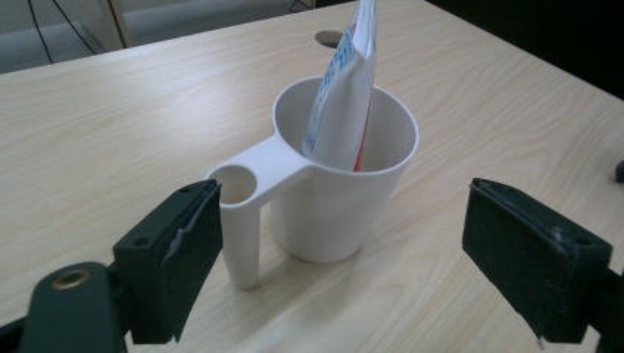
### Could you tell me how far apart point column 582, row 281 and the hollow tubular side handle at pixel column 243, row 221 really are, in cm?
10.5 centimetres

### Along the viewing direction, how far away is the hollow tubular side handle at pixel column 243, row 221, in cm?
12.9 centimetres

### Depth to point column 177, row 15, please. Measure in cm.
152.6 centimetres

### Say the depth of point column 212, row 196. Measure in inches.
3.5 inches

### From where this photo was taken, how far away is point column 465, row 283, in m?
0.218 metres

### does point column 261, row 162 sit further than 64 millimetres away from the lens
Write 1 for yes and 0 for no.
1

